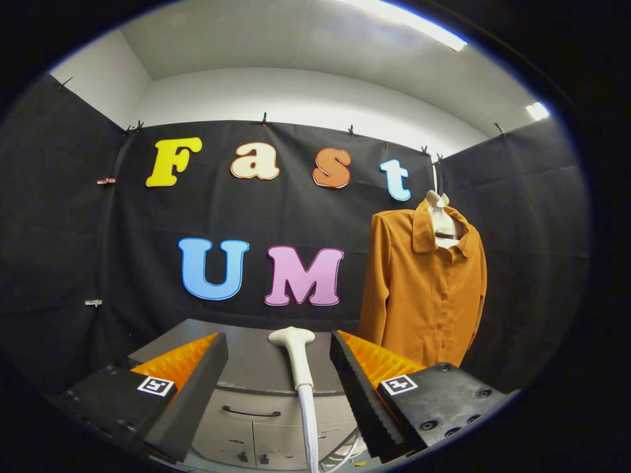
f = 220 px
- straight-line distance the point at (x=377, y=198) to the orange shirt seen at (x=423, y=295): 73.9 centimetres.
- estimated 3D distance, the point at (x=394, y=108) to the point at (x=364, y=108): 35.2 centimetres.
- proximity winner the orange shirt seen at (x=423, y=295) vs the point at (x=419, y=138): The orange shirt seen at (x=423, y=295).
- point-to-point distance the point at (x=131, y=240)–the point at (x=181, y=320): 52.0 centimetres.
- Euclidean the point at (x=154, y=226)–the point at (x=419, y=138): 187.7 centimetres.
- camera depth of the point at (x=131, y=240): 76.0 centimetres.
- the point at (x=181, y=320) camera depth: 78.8 centimetres.
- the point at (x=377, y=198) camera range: 110.5 centimetres.
